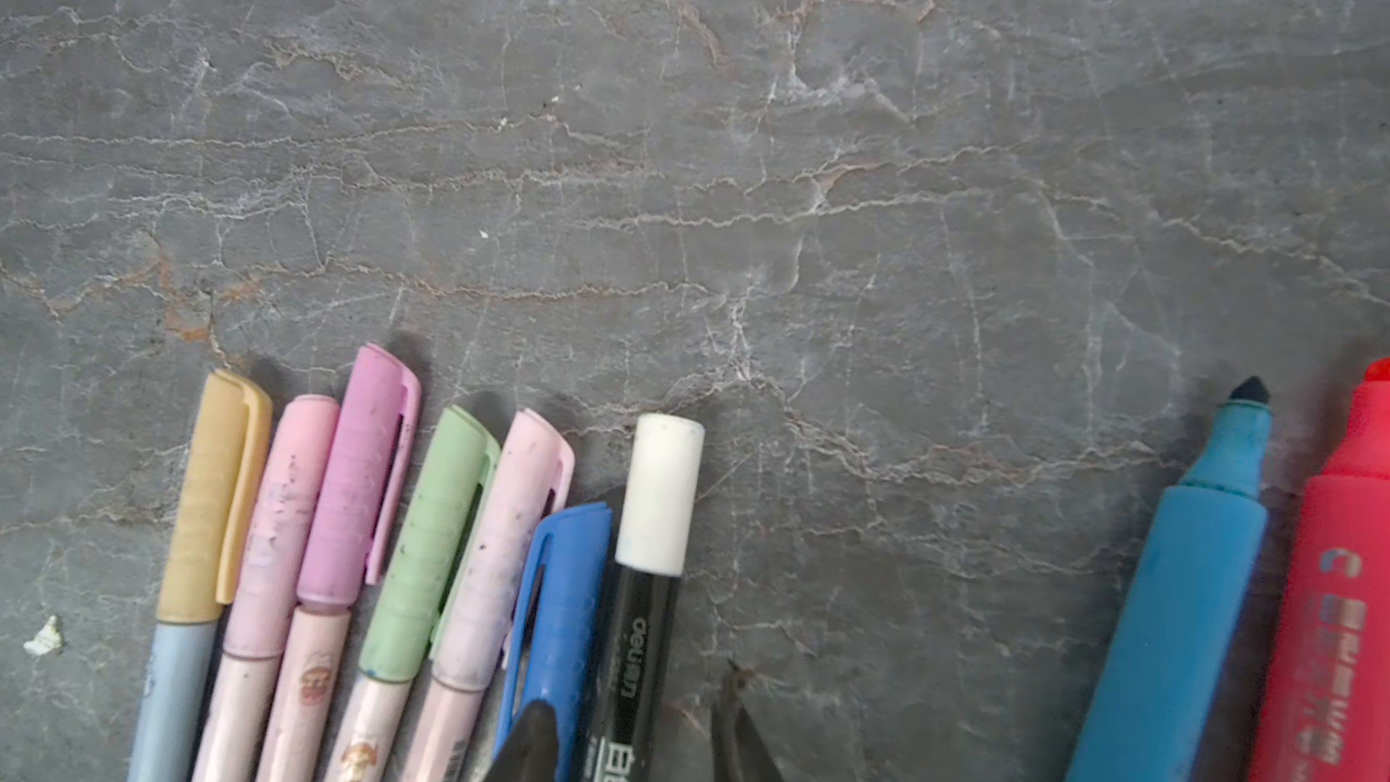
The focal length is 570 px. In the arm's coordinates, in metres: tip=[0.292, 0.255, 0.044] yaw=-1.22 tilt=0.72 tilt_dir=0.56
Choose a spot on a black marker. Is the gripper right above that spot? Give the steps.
Black marker: at (616, 754)
Spot straight below the gripper: (639, 704)
Offset right in the image ~ -0.006 m
Offset up in the image ~ -0.010 m
Image right, in the arm's axes = (cos(yaw), sin(yaw)) = (cos(-1.22), sin(-1.22)) = (0.344, -0.939)
Image up, in the arm's axes = (-sin(yaw), cos(yaw)) = (0.939, 0.344)
Move = offset right * image right + offset up * image up = -0.006 * (0.344, -0.939) + (-0.010) * (0.939, 0.344) = (-0.011, 0.002) m
New position = tip + move = (0.292, 0.255) + (-0.011, 0.002) = (0.281, 0.257) m
Length of the move = sqrt((-0.011)**2 + 0.002**2) = 0.011 m
Lined up (within 0.02 m)? 0.011 < 0.02, so yes
